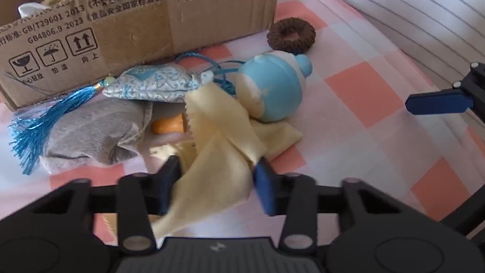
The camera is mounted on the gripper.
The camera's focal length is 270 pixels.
Q1. Quick one: tapping the grey pouch to move it nearer the blue-and-white plush toy. left or right side, as seen in the image?
A1. Left

Q2. If this picture were rotated 180 degrees, would the grey pouch end up to the right or left of the blue-and-white plush toy?
A2. Right

